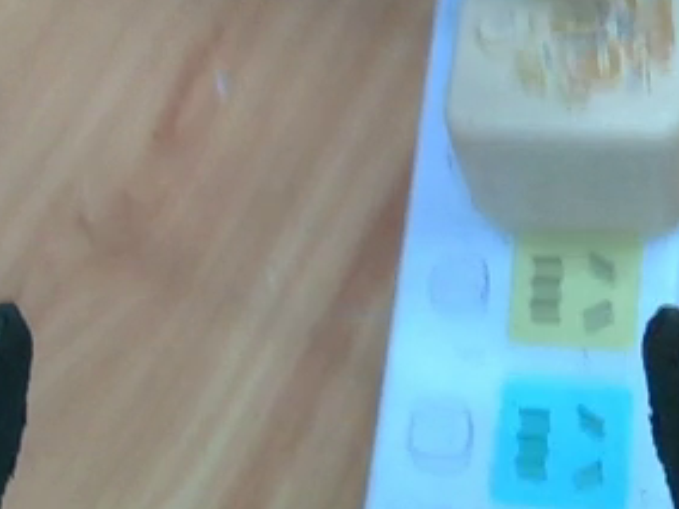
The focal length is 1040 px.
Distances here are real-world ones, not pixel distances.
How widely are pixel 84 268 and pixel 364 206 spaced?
0.337ft

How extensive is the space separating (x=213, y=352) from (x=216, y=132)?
0.082 m

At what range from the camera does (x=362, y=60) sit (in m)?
0.362

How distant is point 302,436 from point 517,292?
83mm

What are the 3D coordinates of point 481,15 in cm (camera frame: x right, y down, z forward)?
(3.4, -5.8, 24.6)

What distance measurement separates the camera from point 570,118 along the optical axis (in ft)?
0.757

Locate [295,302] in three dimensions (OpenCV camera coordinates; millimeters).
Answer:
(-14, 15, 335)

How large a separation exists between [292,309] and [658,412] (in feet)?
0.653

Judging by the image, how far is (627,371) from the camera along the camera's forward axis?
0.874 ft

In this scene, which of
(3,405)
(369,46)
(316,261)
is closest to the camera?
(3,405)

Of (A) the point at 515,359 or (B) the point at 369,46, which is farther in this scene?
(B) the point at 369,46

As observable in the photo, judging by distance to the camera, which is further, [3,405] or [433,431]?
[433,431]

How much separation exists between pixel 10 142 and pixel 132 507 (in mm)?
154

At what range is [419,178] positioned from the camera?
30.3cm

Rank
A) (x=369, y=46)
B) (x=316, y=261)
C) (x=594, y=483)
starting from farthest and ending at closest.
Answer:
(x=369, y=46) > (x=316, y=261) > (x=594, y=483)

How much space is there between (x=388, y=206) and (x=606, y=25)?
0.117 meters

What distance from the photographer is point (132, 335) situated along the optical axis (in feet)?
1.143

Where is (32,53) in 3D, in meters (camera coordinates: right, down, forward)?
(-0.123, -0.080, 0.409)

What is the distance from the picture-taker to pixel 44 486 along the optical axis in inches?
13.27

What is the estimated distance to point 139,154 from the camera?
0.375 m

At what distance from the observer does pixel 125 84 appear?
1.277 ft

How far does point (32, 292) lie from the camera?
0.366 m

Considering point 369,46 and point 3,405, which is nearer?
point 3,405
